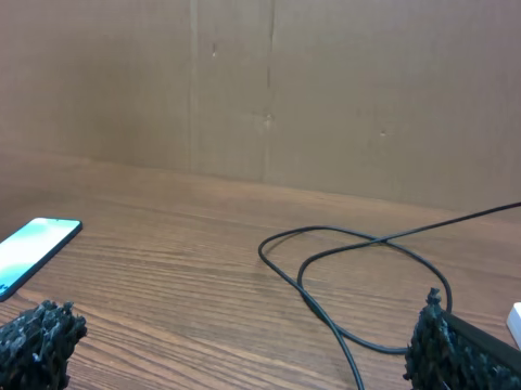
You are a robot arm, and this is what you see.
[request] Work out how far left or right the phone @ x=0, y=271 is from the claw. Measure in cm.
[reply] About 27.8 cm to the left.
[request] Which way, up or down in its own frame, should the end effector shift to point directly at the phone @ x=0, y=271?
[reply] Shift down.
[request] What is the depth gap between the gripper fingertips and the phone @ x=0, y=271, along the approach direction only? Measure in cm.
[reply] The phone @ x=0, y=271: 24.6 cm.
